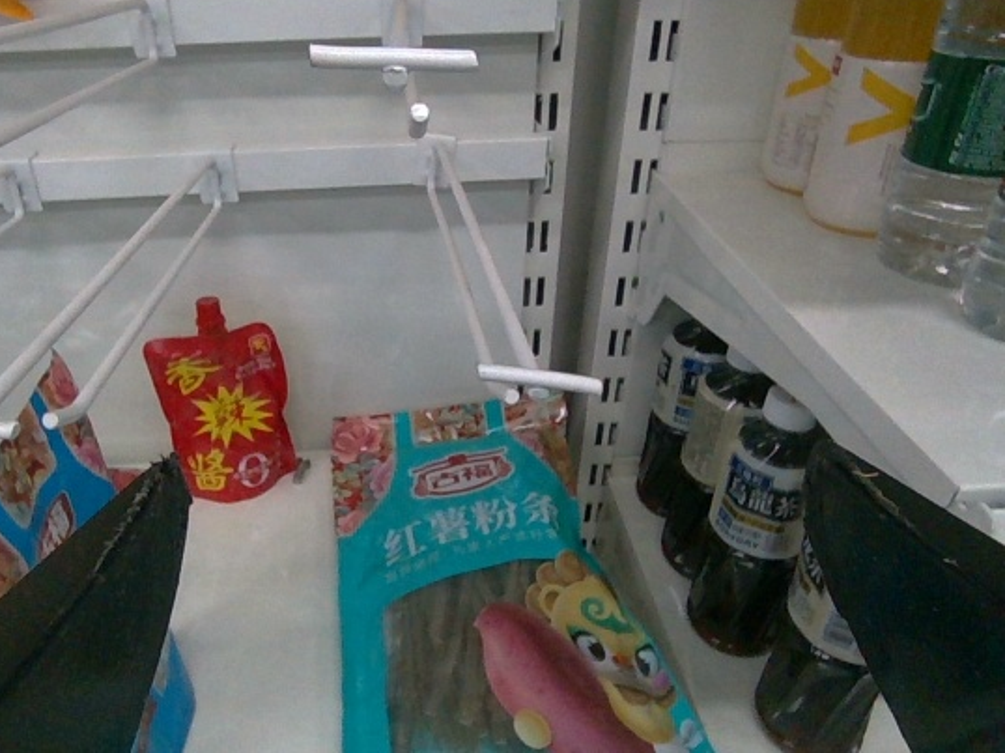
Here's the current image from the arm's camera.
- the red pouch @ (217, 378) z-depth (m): 0.552
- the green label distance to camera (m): 0.354
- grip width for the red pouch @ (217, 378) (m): 0.093
